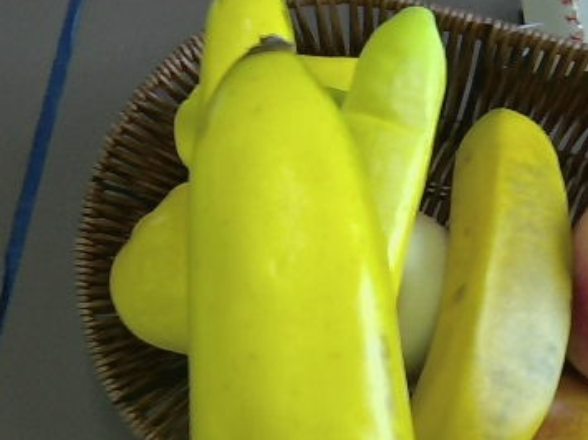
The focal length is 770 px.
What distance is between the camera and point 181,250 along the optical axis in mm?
260

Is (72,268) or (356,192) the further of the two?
(72,268)

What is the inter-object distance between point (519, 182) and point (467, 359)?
6.8 centimetres

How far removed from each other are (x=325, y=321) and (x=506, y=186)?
0.499 ft

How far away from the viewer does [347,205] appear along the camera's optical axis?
14.1cm

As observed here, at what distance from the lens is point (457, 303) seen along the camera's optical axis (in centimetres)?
24.5

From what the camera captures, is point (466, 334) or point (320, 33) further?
point (320, 33)

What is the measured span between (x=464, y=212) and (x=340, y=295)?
14.7cm

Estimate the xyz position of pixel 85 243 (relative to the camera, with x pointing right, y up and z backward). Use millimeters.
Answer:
(-94, -11, -341)

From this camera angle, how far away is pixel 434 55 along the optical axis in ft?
0.800

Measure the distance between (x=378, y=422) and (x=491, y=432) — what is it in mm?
112

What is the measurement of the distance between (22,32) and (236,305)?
14.99 inches

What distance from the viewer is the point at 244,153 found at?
0.475 ft

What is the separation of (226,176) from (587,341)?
0.161 metres

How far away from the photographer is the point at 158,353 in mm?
338

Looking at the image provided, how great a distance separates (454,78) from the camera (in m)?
0.335

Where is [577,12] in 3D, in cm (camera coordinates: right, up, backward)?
(13.1, 9.6, -37.2)

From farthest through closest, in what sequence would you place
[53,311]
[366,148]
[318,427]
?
[53,311] > [366,148] > [318,427]

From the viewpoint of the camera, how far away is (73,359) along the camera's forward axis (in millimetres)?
429

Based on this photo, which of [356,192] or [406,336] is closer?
[356,192]

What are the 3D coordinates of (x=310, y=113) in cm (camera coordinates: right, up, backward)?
(0.3, 2.1, -15.1)

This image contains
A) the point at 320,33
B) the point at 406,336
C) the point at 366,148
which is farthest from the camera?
the point at 320,33

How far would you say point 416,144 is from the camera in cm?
22.9
